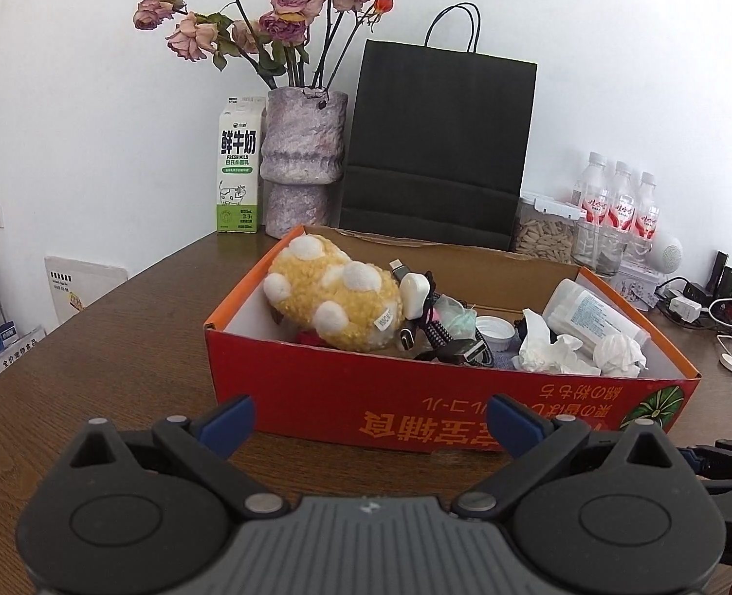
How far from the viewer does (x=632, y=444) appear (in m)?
0.068

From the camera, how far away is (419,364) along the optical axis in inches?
6.66

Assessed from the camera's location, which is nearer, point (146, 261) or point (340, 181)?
point (340, 181)

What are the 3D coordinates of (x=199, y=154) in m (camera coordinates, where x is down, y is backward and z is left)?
(-0.285, -0.631, 0.331)

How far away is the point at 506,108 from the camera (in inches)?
16.86

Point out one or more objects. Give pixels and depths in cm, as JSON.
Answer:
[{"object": "black paper bag", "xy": [438, 147], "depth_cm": 47.3}, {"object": "yellow plush toy", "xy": [336, 298], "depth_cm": 20.7}, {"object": "milk carton", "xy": [238, 171], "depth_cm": 54.1}]

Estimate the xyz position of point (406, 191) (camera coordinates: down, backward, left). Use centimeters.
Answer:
(-15.1, -50.2, -5.7)

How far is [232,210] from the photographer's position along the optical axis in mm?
566

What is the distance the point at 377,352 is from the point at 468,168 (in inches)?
14.25

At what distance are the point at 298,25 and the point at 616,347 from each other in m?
0.478

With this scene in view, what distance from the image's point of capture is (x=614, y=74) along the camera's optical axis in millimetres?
447

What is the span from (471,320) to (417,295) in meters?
0.050

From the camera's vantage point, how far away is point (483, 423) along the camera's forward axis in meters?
0.186

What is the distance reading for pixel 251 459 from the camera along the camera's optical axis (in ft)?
0.608

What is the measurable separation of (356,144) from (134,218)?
1.862ft

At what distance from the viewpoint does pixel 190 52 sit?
0.358 m

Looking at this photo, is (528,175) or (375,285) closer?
(375,285)

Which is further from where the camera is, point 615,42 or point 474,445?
point 615,42
